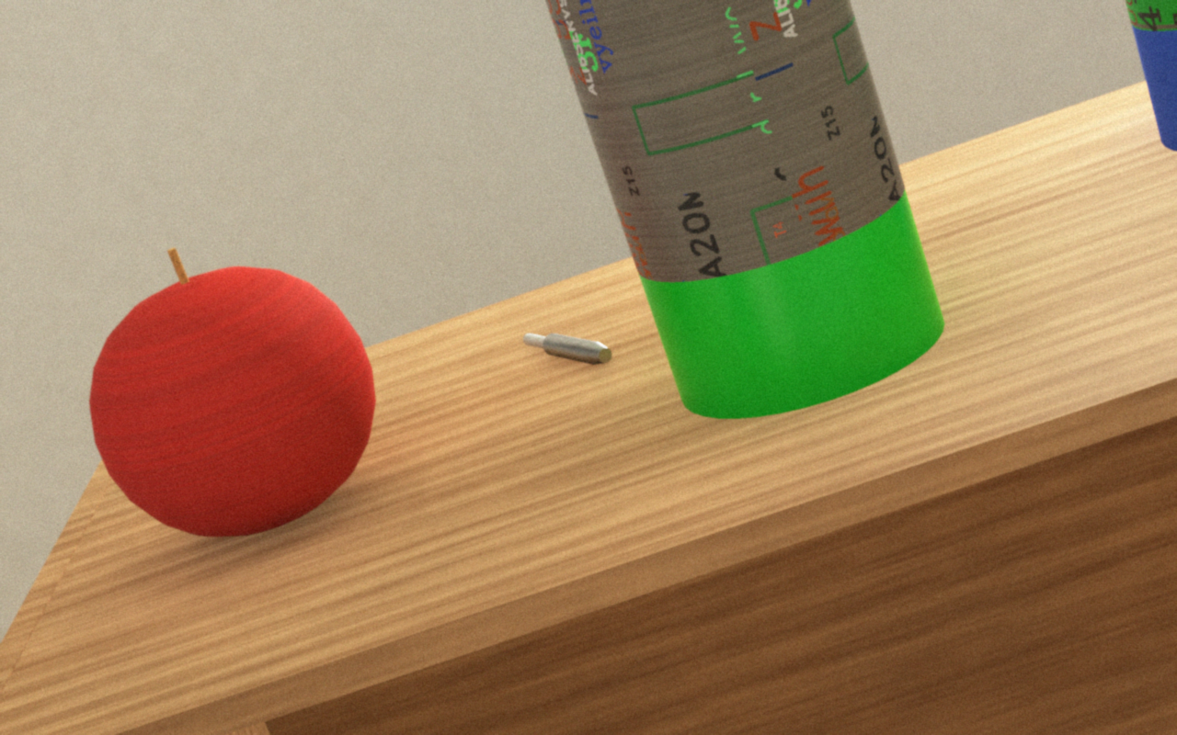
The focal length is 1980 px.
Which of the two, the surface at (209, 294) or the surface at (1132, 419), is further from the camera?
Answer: the surface at (209, 294)
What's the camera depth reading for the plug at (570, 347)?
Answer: around 61.8 cm
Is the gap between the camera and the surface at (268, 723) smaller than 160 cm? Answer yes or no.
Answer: yes
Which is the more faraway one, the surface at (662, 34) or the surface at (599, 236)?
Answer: the surface at (599, 236)
